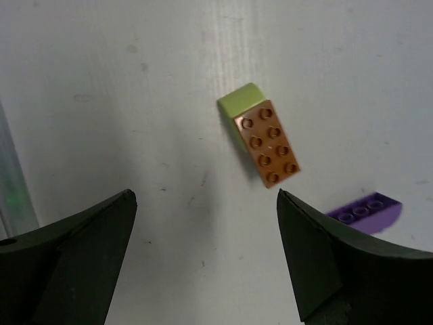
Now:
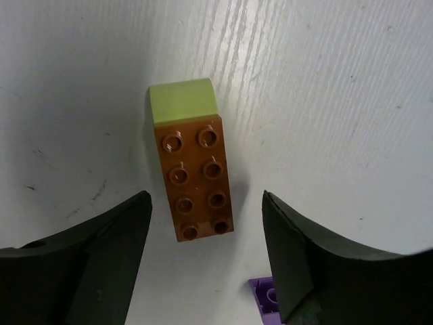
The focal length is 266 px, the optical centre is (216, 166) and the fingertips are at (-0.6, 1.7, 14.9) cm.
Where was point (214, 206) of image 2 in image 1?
[283, 155]
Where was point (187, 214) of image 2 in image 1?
[269, 165]
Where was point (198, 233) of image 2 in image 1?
[279, 176]
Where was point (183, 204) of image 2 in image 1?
[264, 159]
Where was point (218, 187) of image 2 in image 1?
[281, 142]
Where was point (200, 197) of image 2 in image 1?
[273, 152]
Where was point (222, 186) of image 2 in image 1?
[284, 141]
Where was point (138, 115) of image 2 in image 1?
[215, 120]
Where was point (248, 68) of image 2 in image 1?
[271, 67]
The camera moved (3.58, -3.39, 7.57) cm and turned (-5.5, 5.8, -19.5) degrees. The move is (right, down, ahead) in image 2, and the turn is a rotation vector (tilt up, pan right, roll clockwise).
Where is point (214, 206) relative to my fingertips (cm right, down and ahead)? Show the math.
Same point in image 1: (283, 155)
Lens distortion: small
With the camera's turn undone = (283, 155) rotated by (5.5, -5.8, 19.5) degrees = (260, 148)
Disparity in y = 148 - 206 = -58 px
Pixels from centre = 148 - 166 = -18 px
Depth = (focal length * move down - pixels from centre * move ahead) / disparity = (266 * (-3.39) - (-18) * 7.57) / (-58) = (-901.74 - (-136.26)) / (-58) = -765.48 / (-58) = 13.2 cm
Right of the camera = (x - centre x) * depth / focal length = (214 - 216) * 13.2 / 266 = -0.1 cm
Down from the camera = (y - centre y) * depth / focal length = (206 - 166) * 13.2 / 266 = 2.0 cm
Offset = (right, down, depth) - fingertips = (-0.1, 2.0, 13.2) - (-0.6, 1.7, 14.9) = (0.5, 0.3, -1.7) cm
Is that point where the fingertips would close? maybe
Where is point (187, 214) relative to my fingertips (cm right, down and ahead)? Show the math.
Same point in image 1: (269, 165)
Lens distortion: small
With the camera's turn undone = (269, 165) rotated by (5.5, -5.8, 19.5) degrees = (244, 153)
Disparity in y = 153 - 214 = -61 px
Pixels from centre = 153 - 166 = -13 px
Depth = (focal length * move down - pixels from centre * move ahead) / disparity = (266 * (-3.39) - (-13) * 7.57) / (-61) = (-901.74 - (-98.41)) / (-61) = -803.33 / (-61) = 13.2 cm
Right of the camera = (x - centre x) * depth / focal length = (187 - 216) * 13.2 / 266 = -1.4 cm
Down from the camera = (y - centre y) * depth / focal length = (214 - 166) * 13.2 / 266 = 2.4 cm
Offset = (right, down, depth) - fingertips = (-1.4, 2.4, 13.2) - (-0.6, 1.7, 14.9) = (-0.8, 0.7, -1.7) cm
Is that point where the fingertips would close? yes
